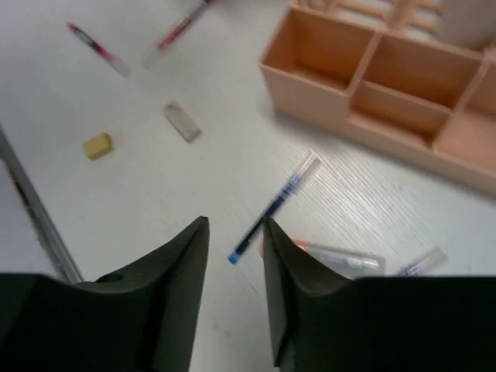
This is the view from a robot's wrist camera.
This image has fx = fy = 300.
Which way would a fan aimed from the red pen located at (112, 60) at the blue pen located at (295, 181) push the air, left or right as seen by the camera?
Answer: Right.
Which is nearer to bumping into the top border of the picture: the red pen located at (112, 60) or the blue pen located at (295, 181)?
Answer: The red pen.
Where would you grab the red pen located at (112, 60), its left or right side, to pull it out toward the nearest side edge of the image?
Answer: Left.
